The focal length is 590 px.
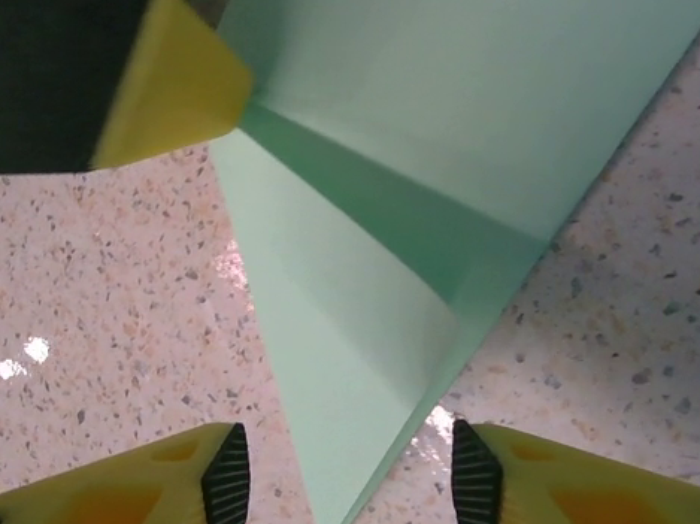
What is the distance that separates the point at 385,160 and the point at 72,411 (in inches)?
5.72

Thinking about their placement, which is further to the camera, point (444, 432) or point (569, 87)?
point (444, 432)

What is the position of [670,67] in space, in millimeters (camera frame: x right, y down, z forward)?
(67, -41, 120)

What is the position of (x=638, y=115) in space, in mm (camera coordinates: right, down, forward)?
(62, -31, 124)

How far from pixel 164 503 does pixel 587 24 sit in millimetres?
123

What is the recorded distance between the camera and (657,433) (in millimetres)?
129

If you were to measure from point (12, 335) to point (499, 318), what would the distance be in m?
0.179

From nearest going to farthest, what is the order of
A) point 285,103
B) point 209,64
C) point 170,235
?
point 209,64 → point 285,103 → point 170,235

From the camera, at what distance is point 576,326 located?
0.439ft

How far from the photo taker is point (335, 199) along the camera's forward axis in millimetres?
155

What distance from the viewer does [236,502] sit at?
8.8 cm

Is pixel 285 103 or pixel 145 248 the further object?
pixel 145 248

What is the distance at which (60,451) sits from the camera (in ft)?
0.693

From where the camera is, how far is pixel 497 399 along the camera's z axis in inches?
5.63

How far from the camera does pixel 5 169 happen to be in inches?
3.85

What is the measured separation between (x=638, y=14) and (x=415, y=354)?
92mm

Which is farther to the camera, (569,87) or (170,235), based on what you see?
(170,235)

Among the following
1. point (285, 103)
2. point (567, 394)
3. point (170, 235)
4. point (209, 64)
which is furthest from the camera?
point (170, 235)

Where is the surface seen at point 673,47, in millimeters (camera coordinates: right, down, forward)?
(68, -45, 120)

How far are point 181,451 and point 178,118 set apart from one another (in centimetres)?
6.5

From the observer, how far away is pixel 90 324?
7.83 inches

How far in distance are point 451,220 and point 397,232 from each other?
0.014 meters

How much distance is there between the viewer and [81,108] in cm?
9.8
